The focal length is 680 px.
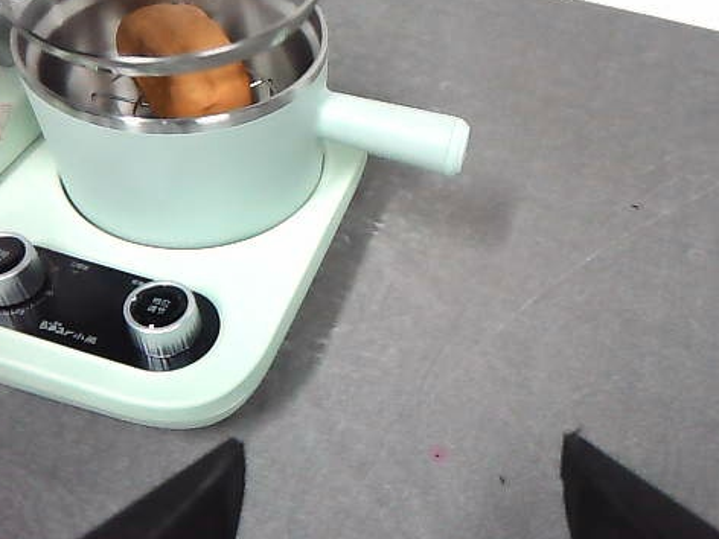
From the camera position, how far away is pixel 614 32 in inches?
26.14

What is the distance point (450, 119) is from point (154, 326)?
7.23 inches

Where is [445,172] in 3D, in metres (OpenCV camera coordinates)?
(0.047, -0.052, 0.371)

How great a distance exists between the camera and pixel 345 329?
1.393 ft

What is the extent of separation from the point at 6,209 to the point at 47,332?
0.092m

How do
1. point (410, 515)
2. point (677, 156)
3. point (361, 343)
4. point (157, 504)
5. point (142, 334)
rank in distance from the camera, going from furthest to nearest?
point (677, 156), point (361, 343), point (410, 515), point (142, 334), point (157, 504)

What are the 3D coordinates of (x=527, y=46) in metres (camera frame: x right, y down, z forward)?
(0.157, -0.208, 0.640)

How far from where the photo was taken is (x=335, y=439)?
1.236 feet

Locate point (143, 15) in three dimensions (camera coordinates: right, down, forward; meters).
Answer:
(-0.114, -0.135, 0.381)

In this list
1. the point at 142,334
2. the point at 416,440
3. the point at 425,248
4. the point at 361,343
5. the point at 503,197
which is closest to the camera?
the point at 142,334

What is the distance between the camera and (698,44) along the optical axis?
0.660 m

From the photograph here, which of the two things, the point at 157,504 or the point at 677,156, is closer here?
the point at 157,504

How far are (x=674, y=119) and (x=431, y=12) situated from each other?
0.810ft

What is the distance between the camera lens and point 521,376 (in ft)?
1.338

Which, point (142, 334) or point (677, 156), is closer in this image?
point (142, 334)

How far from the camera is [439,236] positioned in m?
0.479

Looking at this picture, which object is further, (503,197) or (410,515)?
(503,197)

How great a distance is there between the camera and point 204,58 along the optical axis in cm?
32.9

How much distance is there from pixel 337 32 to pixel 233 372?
400mm

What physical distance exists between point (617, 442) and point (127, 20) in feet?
1.171

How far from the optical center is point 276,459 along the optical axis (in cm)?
36.8

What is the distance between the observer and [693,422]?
0.393 m

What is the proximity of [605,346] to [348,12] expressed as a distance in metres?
0.406
